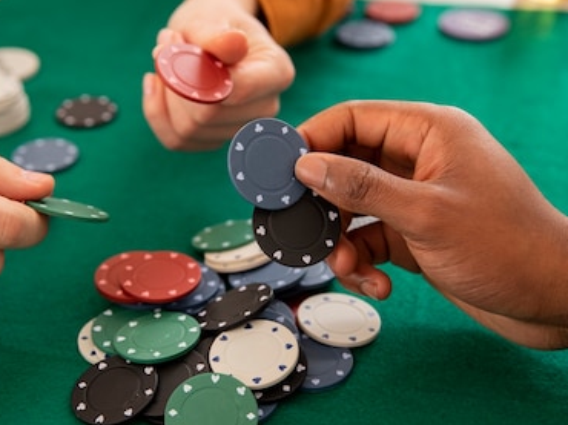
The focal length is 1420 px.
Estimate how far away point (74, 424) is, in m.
0.60
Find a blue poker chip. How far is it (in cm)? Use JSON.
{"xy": [266, 163], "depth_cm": 61.4}
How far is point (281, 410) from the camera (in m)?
0.60
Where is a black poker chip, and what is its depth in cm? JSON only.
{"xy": [112, 392], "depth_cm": 60.6}
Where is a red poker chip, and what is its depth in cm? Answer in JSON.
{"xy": [160, 276], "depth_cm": 65.6}
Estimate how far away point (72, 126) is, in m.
0.80
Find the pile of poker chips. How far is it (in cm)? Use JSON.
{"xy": [212, 339], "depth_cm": 63.1}
